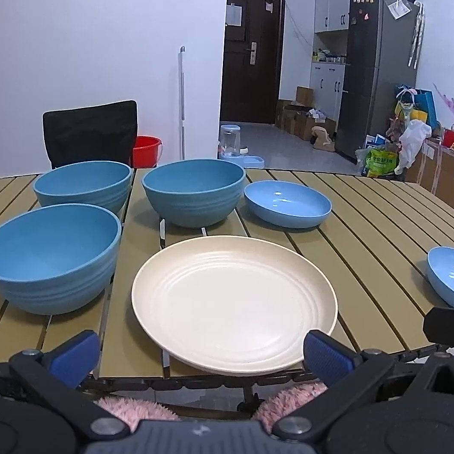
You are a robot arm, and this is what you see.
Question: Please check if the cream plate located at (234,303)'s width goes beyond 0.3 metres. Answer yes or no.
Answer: No.

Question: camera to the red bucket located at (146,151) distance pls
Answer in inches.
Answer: About 63.9 inches.

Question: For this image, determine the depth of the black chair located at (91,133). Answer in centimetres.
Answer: About 103.5 centimetres.

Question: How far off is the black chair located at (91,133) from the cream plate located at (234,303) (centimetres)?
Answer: About 96.5 centimetres.

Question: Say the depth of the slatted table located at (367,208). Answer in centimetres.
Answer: About 56.1 centimetres.

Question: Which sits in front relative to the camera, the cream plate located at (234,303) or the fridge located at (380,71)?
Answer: The cream plate.

